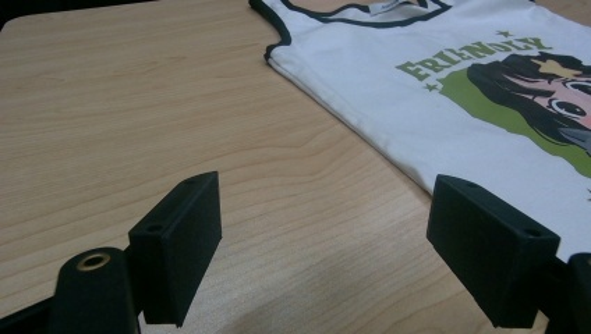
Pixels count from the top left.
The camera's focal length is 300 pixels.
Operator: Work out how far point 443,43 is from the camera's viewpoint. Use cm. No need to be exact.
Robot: about 30 cm
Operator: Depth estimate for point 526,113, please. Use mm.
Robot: about 211 mm
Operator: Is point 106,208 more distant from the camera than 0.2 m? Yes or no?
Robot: no
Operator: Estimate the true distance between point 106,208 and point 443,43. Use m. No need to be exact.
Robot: about 0.31 m
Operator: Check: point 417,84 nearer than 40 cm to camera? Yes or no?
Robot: yes
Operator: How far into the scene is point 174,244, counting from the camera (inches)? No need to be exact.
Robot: about 3 in
